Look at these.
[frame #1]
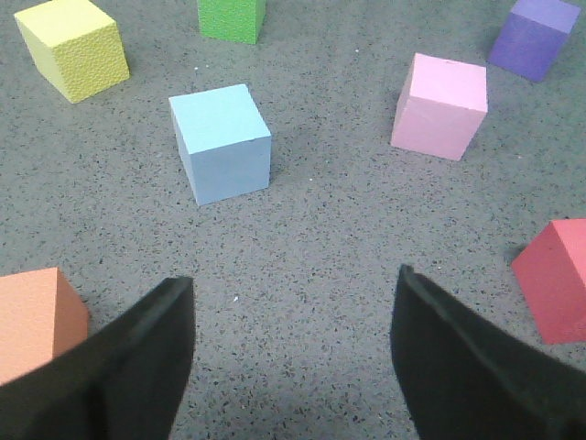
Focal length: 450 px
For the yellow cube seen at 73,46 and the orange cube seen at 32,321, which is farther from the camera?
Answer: The yellow cube.
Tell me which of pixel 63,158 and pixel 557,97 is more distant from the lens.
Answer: Pixel 557,97.
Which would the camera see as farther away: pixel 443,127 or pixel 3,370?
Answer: Pixel 443,127.
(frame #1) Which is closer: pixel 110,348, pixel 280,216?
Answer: Pixel 110,348.
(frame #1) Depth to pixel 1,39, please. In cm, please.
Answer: 45.4 centimeters.
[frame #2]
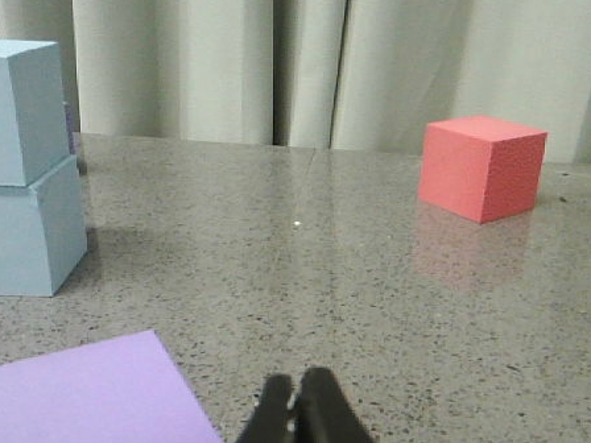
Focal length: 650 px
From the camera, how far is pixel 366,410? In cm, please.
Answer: 26.1 centimeters.
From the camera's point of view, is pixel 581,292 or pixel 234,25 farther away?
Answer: Pixel 234,25.
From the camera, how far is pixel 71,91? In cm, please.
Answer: 68.7 centimeters.
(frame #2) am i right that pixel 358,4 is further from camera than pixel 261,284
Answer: Yes.
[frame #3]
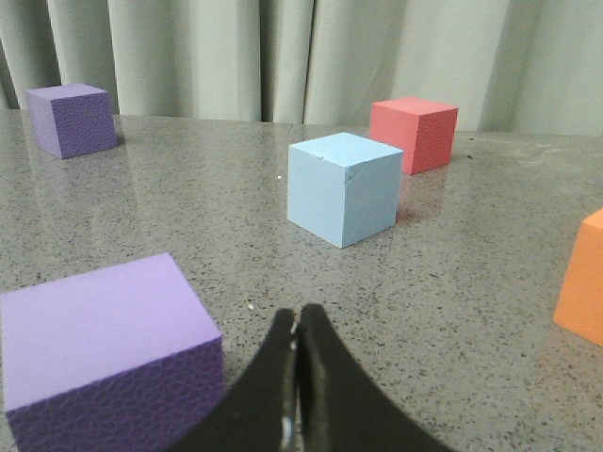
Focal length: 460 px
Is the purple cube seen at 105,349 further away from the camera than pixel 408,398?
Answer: No.
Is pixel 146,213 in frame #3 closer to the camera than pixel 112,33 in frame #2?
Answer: Yes.
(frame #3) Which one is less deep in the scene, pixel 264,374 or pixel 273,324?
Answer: Pixel 264,374.
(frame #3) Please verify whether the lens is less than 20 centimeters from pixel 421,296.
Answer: No.
